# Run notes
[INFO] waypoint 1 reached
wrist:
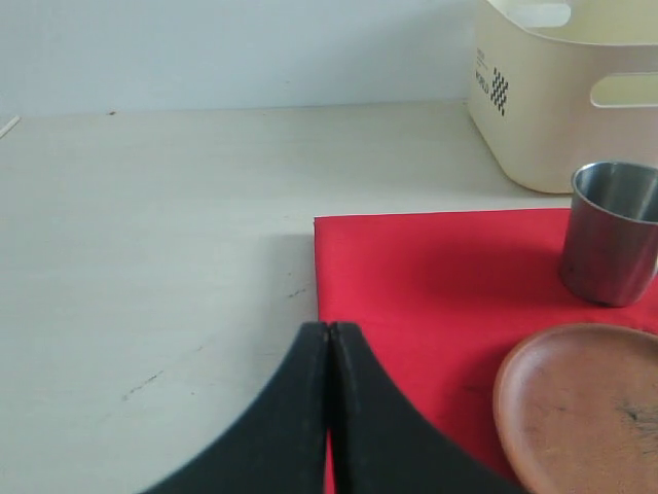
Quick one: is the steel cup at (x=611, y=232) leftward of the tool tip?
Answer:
no
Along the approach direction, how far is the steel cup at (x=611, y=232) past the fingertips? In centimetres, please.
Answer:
19.2 cm
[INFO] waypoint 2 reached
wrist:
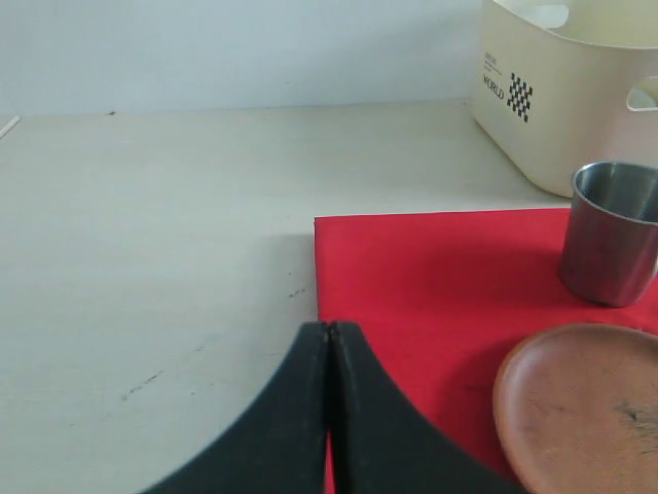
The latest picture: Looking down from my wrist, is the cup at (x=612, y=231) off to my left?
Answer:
no
